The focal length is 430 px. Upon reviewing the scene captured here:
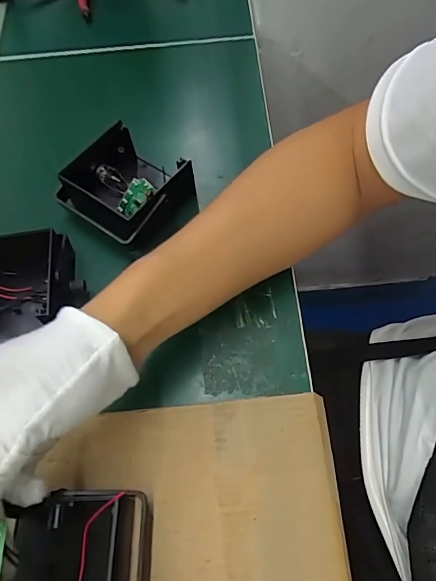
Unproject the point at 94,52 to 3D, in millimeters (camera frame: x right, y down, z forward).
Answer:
(-142, -271, 540)

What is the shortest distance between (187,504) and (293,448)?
0.083 meters

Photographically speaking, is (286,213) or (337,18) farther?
(337,18)

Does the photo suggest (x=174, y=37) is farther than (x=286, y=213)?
Yes

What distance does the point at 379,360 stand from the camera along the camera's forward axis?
473 mm

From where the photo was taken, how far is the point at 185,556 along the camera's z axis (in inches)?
10.43

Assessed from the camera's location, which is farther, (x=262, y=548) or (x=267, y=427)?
(x=267, y=427)

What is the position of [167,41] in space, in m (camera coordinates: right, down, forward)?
(-0.057, -0.280, 0.532)

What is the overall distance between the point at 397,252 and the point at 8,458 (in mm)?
961

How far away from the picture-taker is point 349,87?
634 mm

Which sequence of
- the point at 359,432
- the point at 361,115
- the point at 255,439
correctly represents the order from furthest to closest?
the point at 359,432, the point at 361,115, the point at 255,439

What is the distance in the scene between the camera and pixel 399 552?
380 mm

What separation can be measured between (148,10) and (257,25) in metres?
0.133

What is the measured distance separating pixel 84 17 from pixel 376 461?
1.996ft

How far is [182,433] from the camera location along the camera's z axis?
11.95 inches

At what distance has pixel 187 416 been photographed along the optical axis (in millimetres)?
309

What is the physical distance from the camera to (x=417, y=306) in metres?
1.226

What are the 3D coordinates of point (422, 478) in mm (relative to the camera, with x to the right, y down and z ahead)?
(183, 168, 365)

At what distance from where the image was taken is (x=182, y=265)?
278mm

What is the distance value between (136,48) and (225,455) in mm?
472

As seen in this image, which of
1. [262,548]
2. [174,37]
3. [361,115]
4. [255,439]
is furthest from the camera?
[174,37]

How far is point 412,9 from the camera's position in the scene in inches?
21.86
